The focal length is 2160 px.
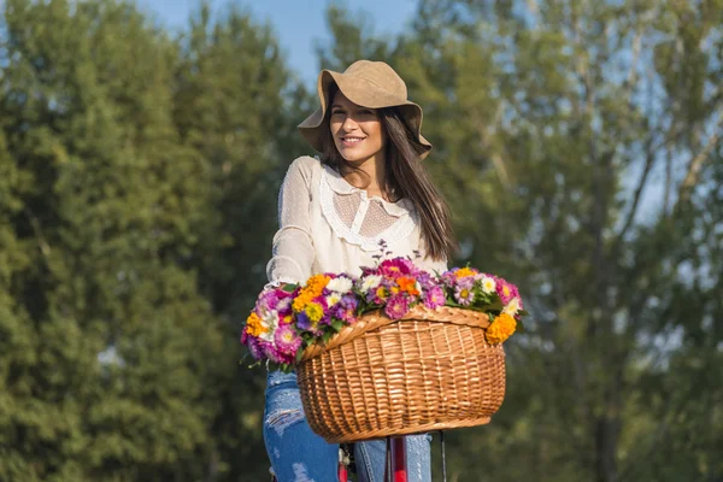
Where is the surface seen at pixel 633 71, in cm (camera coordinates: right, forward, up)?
(488, 3887, 304)

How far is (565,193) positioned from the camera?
37.5 m

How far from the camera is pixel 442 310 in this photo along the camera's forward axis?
5.62 meters

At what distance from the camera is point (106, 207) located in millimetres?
38312

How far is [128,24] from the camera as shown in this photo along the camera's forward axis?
1657 inches

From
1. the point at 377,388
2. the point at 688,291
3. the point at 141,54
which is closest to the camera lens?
the point at 377,388

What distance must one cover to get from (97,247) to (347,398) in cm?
3311

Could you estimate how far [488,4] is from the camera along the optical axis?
135 feet

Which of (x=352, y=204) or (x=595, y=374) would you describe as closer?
(x=352, y=204)

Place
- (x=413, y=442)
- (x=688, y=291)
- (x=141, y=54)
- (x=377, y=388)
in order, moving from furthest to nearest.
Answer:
(x=141, y=54)
(x=688, y=291)
(x=413, y=442)
(x=377, y=388)

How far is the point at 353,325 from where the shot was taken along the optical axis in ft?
18.2

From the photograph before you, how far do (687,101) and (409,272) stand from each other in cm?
3149

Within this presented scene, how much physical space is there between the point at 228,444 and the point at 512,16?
9.66 metres

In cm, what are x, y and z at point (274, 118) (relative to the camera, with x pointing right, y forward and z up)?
(-186, 4609, 261)

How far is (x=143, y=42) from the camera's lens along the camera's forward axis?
4212 cm

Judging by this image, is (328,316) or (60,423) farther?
(60,423)

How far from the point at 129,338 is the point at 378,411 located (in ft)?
111

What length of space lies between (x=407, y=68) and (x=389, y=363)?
1295 inches

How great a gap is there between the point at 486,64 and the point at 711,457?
8.64 metres

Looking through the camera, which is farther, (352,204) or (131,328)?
(131,328)

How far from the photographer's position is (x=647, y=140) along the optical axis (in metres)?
38.0

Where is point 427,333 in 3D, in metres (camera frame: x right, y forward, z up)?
(0.17, 5.60, -0.24)

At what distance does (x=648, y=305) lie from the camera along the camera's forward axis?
36594mm
